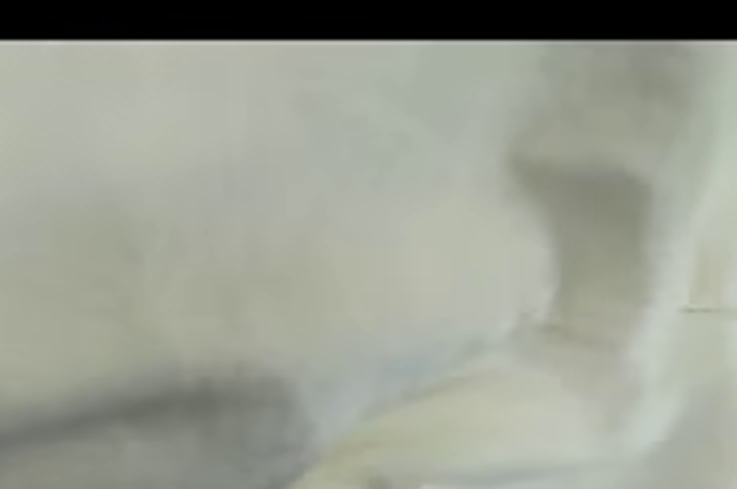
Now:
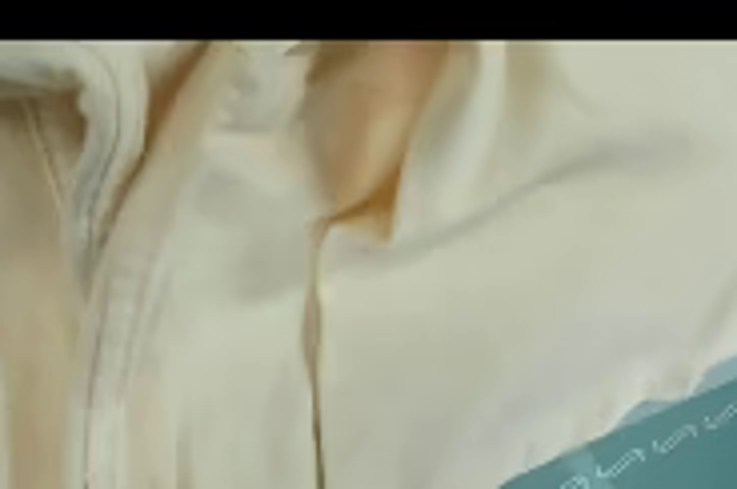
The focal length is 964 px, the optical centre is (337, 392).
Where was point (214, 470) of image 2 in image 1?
out of view
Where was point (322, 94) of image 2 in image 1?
out of view
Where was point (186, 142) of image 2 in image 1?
out of view
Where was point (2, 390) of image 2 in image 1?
out of view
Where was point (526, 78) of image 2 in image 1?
out of view
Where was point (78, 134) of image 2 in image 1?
out of view
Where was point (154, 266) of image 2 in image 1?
out of view
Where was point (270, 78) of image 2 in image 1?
out of view
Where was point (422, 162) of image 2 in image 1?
out of view
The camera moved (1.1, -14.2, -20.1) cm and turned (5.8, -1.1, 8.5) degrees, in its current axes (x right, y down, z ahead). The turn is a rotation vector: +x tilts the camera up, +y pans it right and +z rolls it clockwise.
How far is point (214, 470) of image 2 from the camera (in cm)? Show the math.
Match in image 1: out of view, so can't triangulate
Depth by eye ~ 24.4 cm
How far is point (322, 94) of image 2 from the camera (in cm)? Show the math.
Match in image 1: out of view, so can't triangulate
Depth by eye ~ 21.2 cm
